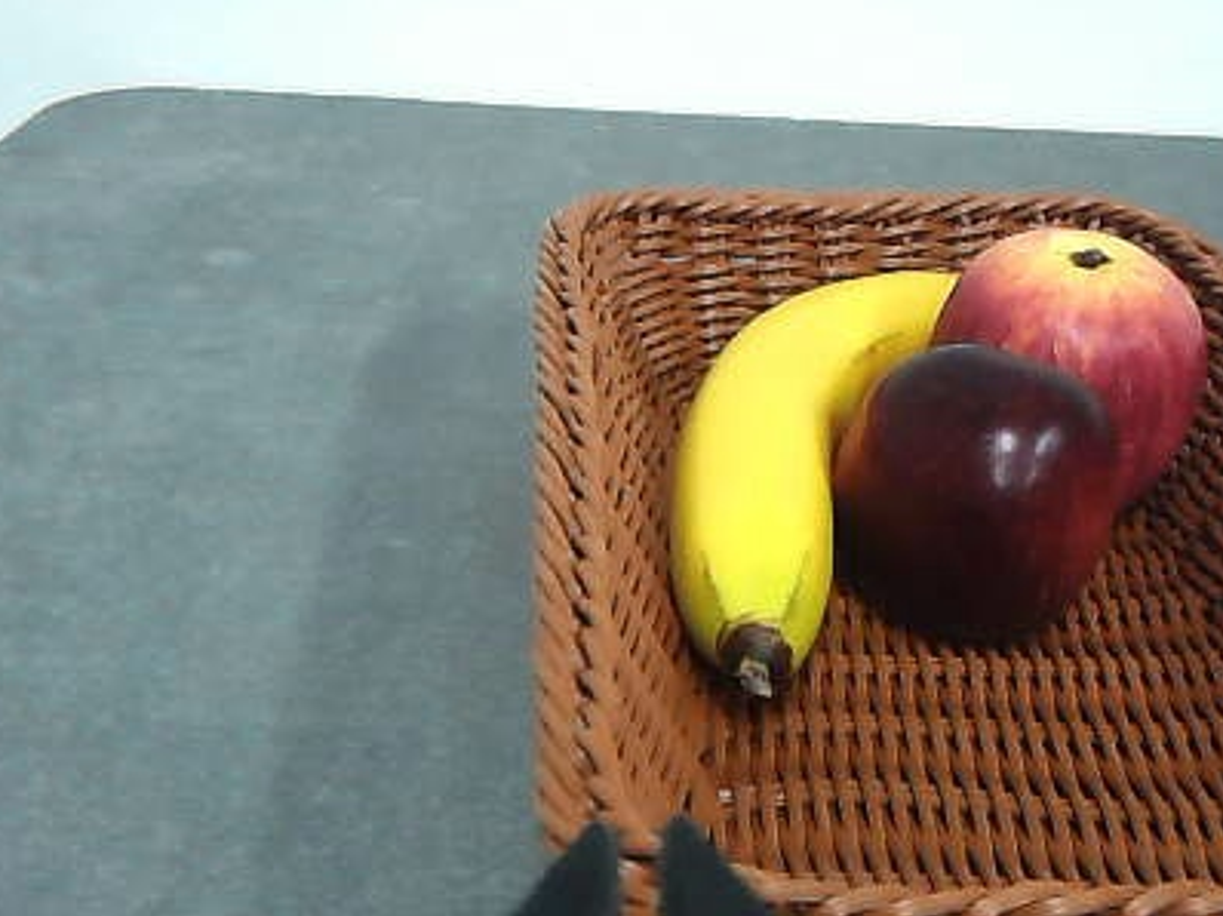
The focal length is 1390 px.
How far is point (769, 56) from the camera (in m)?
0.69
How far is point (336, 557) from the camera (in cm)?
36.4
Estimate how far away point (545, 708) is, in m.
0.22
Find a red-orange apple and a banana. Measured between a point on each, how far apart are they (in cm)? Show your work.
Red-orange apple: at (1086, 302), depth ≈ 33.9 cm
Banana: at (785, 385), depth ≈ 34.4 cm
Difference in the image plane ≈ 7.5 cm
Depth difference = 34.4 − 33.9 = 0.5 cm
Straight-line distance = √(difference in the image plane² + depth difference²) = √(7.5² + 0.5²) = 7.5 cm
